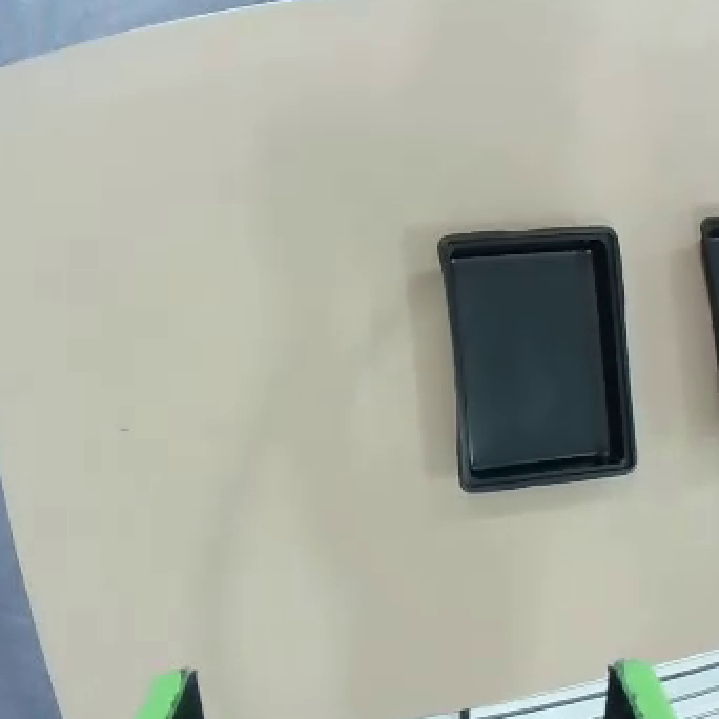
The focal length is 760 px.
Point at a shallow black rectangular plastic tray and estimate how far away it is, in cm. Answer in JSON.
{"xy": [532, 297], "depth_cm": 57.4}
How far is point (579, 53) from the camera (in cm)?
55.6
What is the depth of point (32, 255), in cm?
54.0
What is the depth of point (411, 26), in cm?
54.4
